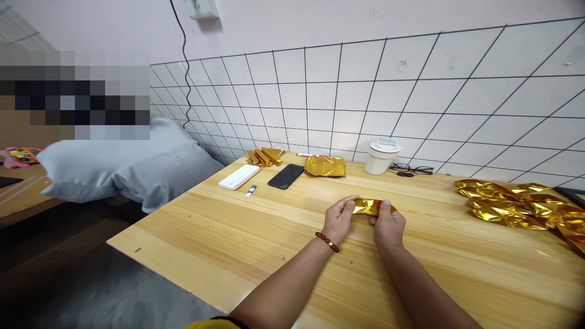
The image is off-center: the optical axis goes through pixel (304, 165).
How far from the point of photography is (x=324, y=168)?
0.55 metres

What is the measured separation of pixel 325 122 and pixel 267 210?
438 mm

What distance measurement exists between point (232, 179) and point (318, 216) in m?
0.33

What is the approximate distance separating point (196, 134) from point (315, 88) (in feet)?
2.77

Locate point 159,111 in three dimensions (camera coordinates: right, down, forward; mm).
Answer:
(-835, -413, 832)

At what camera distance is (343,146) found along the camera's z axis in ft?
1.89

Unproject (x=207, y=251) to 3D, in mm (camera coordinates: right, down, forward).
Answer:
(-217, 254, 322)

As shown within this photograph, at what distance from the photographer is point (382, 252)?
279 millimetres

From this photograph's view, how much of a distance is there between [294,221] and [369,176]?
33.9 cm

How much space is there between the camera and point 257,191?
1.577ft

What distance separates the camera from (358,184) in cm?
49.1

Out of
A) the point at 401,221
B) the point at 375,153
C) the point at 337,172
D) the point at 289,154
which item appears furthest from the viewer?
the point at 289,154

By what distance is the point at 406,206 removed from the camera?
41.3 centimetres

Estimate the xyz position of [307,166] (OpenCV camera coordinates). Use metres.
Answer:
(0.013, 0.000, 0.574)

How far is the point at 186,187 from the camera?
62.3cm

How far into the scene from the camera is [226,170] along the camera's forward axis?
591 mm

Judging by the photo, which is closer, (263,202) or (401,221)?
(401,221)

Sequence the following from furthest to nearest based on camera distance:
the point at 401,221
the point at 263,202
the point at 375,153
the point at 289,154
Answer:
1. the point at 289,154
2. the point at 375,153
3. the point at 263,202
4. the point at 401,221

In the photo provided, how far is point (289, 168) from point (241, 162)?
0.760ft

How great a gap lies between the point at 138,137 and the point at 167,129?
151 millimetres

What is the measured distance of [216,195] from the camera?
47.4cm

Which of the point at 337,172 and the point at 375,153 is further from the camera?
the point at 337,172

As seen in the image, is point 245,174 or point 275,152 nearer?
point 245,174
